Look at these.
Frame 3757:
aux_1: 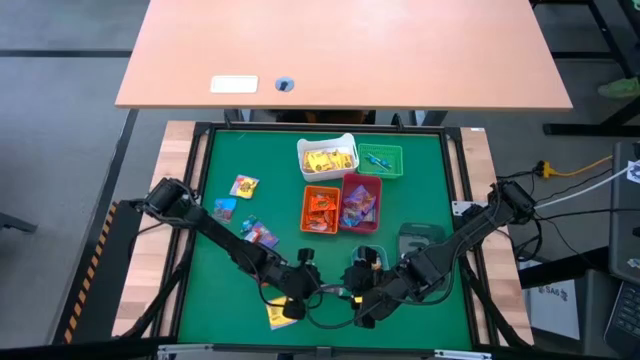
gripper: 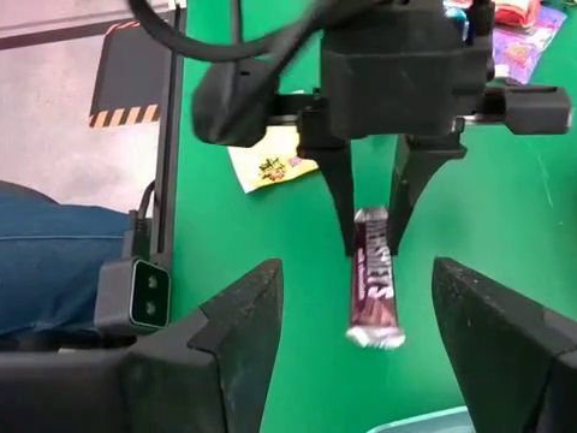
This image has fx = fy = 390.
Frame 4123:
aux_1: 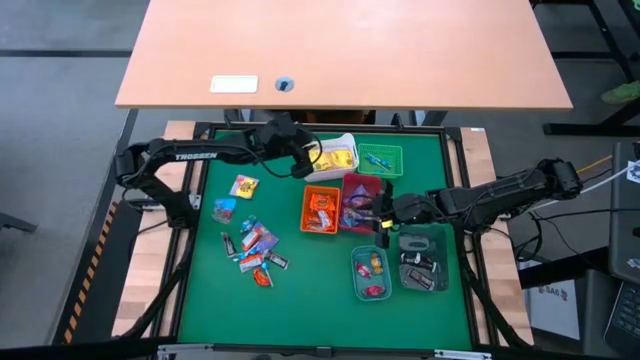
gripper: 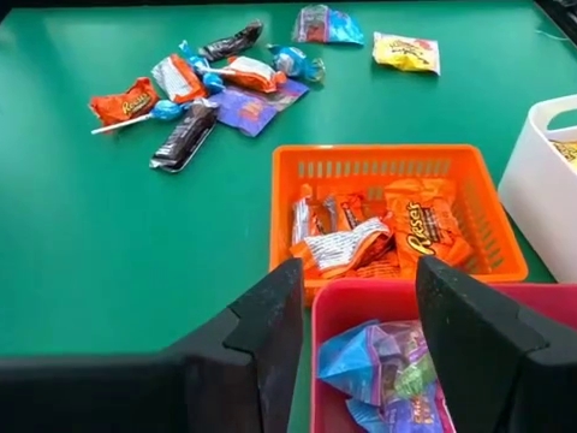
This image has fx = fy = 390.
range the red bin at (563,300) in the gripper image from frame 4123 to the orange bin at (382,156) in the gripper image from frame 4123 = 0.148 metres
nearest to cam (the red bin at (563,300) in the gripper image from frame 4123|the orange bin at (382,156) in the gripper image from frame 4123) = The red bin
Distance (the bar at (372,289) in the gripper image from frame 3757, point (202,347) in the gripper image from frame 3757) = 0.167 metres
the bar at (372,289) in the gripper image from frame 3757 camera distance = 0.217 metres
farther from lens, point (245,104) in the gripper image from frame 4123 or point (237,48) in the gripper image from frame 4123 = Point (237,48) in the gripper image from frame 4123
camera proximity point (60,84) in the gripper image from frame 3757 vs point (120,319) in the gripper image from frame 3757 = Point (120,319) in the gripper image from frame 3757
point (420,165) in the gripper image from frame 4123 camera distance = 0.289 metres
